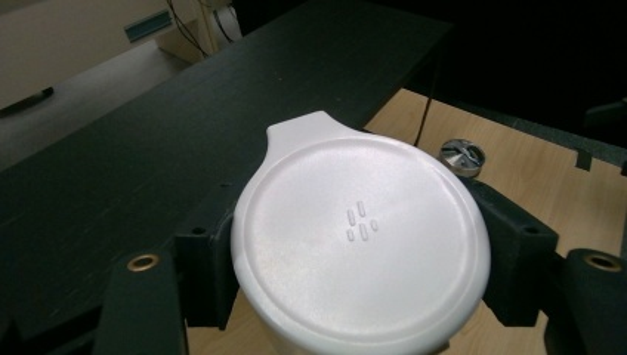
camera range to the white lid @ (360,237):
3.3 inches.
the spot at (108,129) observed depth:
10.3 inches.
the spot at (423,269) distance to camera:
3.1 inches.
